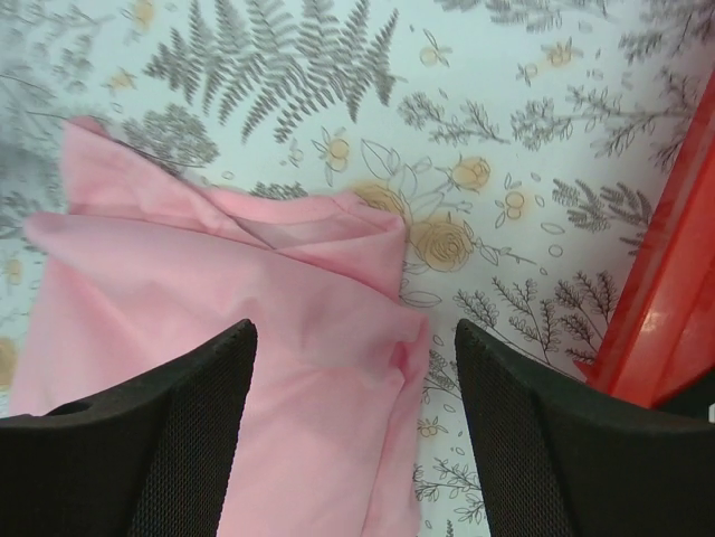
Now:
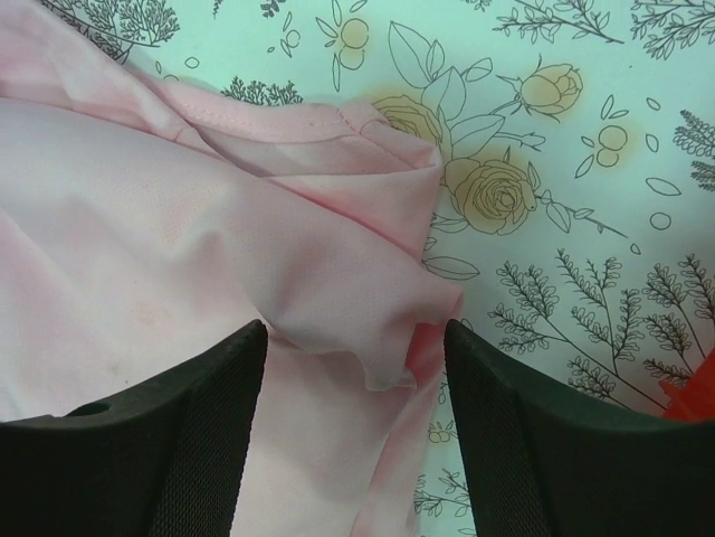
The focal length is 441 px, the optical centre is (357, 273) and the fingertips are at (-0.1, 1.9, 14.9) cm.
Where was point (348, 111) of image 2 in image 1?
[338, 198]
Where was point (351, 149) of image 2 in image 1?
[342, 223]
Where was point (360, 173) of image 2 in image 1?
[348, 238]
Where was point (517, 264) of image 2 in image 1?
[466, 291]
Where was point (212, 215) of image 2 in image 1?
[250, 284]
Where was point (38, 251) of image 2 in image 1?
[126, 320]
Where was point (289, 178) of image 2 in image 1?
[301, 247]
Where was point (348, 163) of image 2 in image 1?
[340, 233]
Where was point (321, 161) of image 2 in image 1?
[321, 233]
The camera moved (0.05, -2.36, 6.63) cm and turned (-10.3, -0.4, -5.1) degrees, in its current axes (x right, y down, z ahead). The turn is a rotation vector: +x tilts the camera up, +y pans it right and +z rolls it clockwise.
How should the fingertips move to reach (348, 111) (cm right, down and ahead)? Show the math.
Same point in image 1: (338, 198)
Lens distortion: small
Corrected for the turn = (338, 198) rotated by (10.3, 0.4, 5.1) degrees = (351, 112)
Shift in x = 351 - 348 = 3 px, too small to triangulate
Depth by eye ≈ 15.8 cm
Right of the camera = (x - centre x) · depth / focal length = (348 - 357) · 15.8 / 441 = -0.3 cm
Down from the camera = (y - centre y) · depth / focal length = (111 - 273) · 15.8 / 441 = -5.8 cm
From the fingertips = (right, down, depth) - fingertips = (-0.3, -5.8, 15.8) - (-0.1, 1.9, 14.9) = (-0.2, -7.7, 0.9) cm
Would the fingertips close on that exact spot? no
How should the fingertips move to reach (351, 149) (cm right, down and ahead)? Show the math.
Same point in image 1: (342, 223)
Lens distortion: small
Corrected for the turn = (342, 223) rotated by (10.3, 0.4, 5.1) degrees = (353, 139)
Shift in y = 139 - 149 = -10 px
Pixels from centre = 139 - 273 = -134 px
Depth = (focal length · move down - pixels from centre · move ahead) / shift = (441 · (-2.36) - (-134) · 6.63) / (-10) = (-1040.76 - (-888.42)) / (-10) = -152.34 / (-10) = 15.2 cm
Right of the camera = (x - centre x) · depth / focal length = (351 - 357) · 15.2 / 441 = -0.2 cm
Down from the camera = (y - centre y) · depth / focal length = (149 - 273) · 15.2 / 441 = -4.3 cm
From the fingertips = (right, down, depth) - fingertips = (-0.2, -4.3, 15.2) - (-0.1, 1.9, 14.9) = (-0.1, -6.2, 0.3) cm
Would the fingertips close on that exact spot? no
